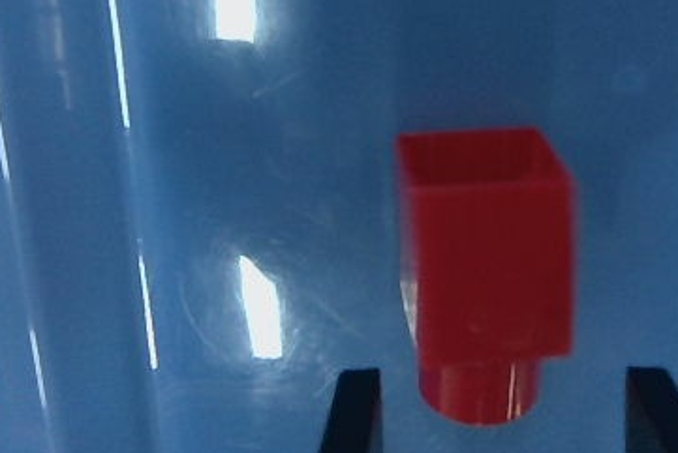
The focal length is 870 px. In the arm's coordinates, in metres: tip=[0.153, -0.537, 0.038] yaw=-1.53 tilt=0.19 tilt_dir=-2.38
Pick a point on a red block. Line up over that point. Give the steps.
Red block: pixel (481, 273)
Spot straight below the gripper: (467, 314)
Error right in the image ≈ -0.002 m
Error up in the image ≈ 0.027 m
Image right, in the arm's axes = (cos(yaw), sin(yaw)) = (cos(-1.53), sin(-1.53)) = (0.041, -0.999)
Image up, in the arm's axes = (-sin(yaw), cos(yaw)) = (0.999, 0.041)
Move = error right * image right + error up * image up = -0.002 * (0.041, -0.999) + 0.027 * (0.999, 0.041) = (0.027, 0.003) m
Goal = tip + move = (0.153, -0.537) + (0.027, 0.003) = (0.180, -0.534) m
Length of the move = sqrt(0.027^2 + 0.003^2) = 0.027 m
Lined up to begin with (within 0.02 m)? 0.027 >= 0.02, so no
